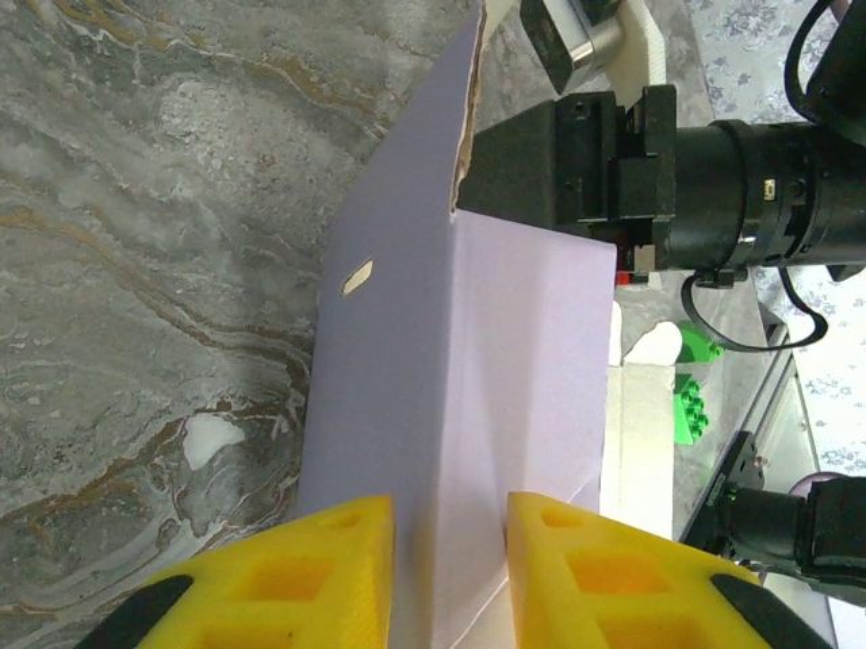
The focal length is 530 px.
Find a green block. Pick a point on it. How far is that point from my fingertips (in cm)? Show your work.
Where the fingertips would meet: at (447, 524), depth ≈ 9.3 cm
Green block: at (690, 419), depth ≈ 41.8 cm
Forward = object depth - fingertip depth = 41.8 - 9.3 = 32.5 cm
Right of the fingertips ≈ 19.7 cm
Down from the fingertips ≈ 4.0 cm
Distance = sqrt(forward^2 + right^2 + down^2) = sqrt(32.5^2 + 19.7^2 + 4.0^2) = 38.2 cm
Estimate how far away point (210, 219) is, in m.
0.197
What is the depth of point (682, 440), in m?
0.428
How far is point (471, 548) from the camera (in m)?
0.090
